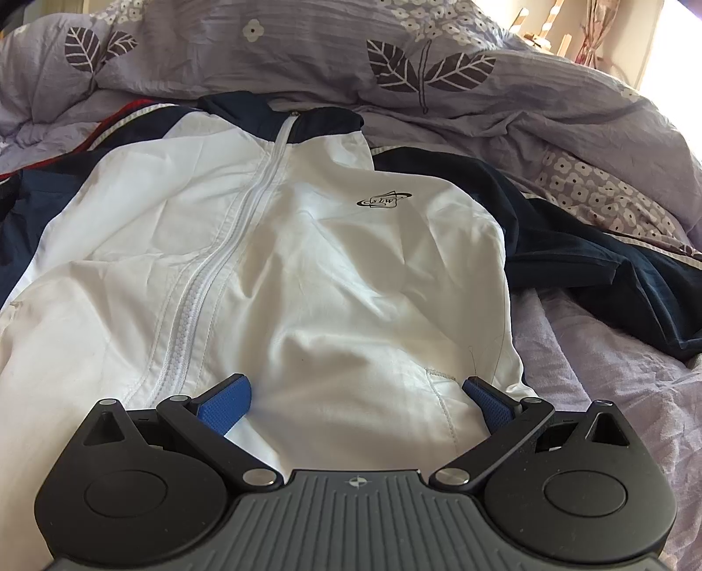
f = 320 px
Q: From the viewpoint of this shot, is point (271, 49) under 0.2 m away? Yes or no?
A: no
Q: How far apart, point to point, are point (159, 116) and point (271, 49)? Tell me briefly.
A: Between point (159, 116) and point (271, 49), the distance is 177 mm.
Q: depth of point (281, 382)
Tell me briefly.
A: From the lens, point (281, 382) is about 134 mm away.
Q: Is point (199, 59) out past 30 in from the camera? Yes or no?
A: no
